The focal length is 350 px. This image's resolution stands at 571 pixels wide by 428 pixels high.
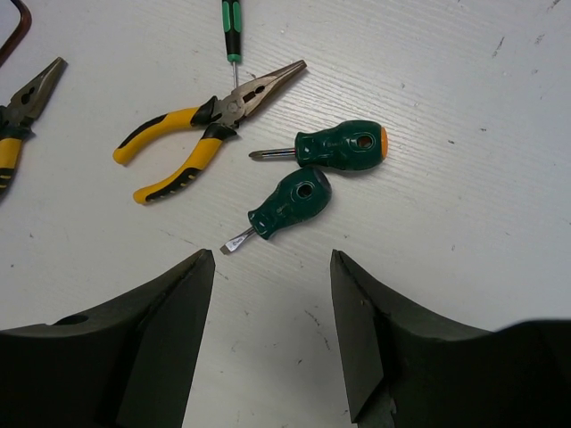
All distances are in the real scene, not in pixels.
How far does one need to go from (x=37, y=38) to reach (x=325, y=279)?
1.028 feet

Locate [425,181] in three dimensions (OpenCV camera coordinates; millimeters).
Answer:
(98, -27, 245)

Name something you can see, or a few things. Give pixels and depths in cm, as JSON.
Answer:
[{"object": "thin screwdriver", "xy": [230, 21], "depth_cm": 25.3}]

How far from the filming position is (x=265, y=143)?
0.866 ft

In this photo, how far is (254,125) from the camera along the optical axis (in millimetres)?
264

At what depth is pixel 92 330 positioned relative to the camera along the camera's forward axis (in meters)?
0.065

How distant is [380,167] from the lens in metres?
0.250

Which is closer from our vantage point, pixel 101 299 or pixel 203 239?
pixel 203 239

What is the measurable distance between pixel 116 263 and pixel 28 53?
0.641 ft

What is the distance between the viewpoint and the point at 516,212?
0.774 ft

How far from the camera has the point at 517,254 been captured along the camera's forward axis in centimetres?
23.7

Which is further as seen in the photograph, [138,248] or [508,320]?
[138,248]

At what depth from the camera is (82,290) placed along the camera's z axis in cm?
30.0

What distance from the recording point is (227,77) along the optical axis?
0.266 meters

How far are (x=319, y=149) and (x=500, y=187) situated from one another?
12.7cm

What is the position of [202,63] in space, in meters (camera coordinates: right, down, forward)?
(-0.064, -0.120, 0.269)

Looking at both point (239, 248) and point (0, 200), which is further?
point (0, 200)

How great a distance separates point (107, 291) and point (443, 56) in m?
0.319
